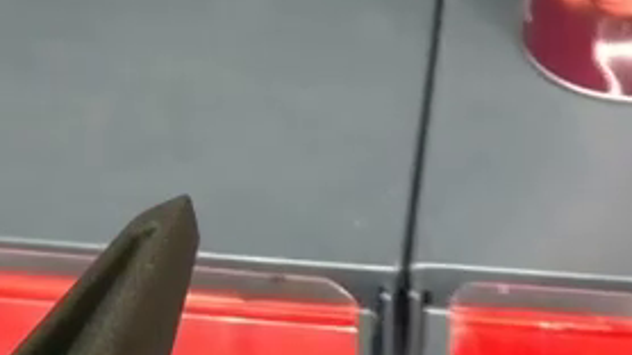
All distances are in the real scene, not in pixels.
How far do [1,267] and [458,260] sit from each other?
0.392 ft

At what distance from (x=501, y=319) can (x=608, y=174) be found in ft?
0.183

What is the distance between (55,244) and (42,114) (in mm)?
52

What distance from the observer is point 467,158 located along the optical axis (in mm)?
211

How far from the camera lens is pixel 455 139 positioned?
0.710ft

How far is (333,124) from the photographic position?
22.5cm

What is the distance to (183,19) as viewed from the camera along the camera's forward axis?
0.868 feet

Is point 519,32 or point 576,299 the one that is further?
point 519,32

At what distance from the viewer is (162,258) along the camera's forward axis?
4.45 inches

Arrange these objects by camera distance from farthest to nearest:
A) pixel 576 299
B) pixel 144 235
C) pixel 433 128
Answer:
1. pixel 433 128
2. pixel 576 299
3. pixel 144 235

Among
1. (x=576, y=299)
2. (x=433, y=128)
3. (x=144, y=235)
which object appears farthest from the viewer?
(x=433, y=128)

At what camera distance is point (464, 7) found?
25.4 centimetres

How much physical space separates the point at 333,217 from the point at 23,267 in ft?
0.267

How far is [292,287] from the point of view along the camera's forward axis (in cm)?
19.1

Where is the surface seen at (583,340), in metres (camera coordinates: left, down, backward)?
(-0.067, 0.041, -0.176)

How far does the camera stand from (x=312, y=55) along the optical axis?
24.6cm

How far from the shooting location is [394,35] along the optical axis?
24.9 cm

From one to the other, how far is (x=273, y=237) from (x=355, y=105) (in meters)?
0.053

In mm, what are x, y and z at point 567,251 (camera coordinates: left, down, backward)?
(-65, 19, -185)

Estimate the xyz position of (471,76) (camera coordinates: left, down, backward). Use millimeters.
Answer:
(-49, -32, -233)

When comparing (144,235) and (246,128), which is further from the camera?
(246,128)
